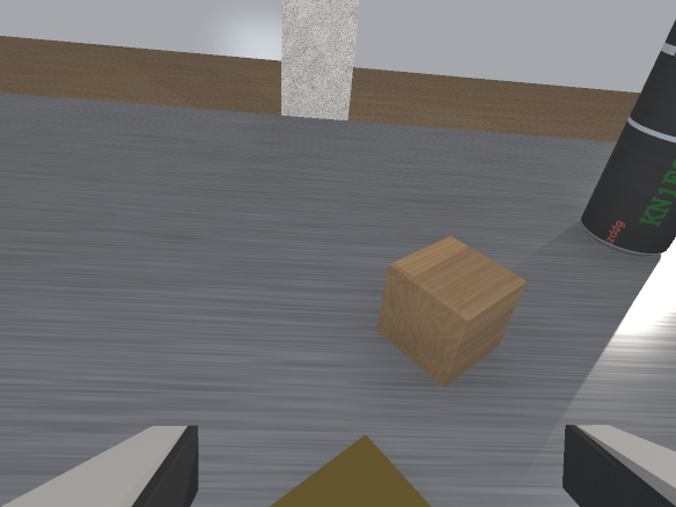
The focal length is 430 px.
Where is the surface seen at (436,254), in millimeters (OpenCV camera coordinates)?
(42, 0, 181)

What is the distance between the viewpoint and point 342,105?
6.779 feet

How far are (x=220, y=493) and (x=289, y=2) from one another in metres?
2.03

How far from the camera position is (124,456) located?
74 mm

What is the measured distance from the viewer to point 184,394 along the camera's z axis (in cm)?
16.1

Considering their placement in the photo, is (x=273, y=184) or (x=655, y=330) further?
(x=273, y=184)

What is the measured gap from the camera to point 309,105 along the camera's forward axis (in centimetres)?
206.3

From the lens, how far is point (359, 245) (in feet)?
0.82

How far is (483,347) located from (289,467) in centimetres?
9.0

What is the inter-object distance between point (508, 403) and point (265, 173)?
0.739ft

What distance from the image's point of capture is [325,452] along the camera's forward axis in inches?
5.81

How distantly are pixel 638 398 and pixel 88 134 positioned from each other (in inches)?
15.62

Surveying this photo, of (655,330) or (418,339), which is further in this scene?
(655,330)

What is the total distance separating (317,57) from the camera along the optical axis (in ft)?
6.36

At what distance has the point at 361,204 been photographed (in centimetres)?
29.3

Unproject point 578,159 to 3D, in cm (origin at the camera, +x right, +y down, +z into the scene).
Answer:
(22.3, -8.7, 39.9)

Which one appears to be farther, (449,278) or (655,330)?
(655,330)
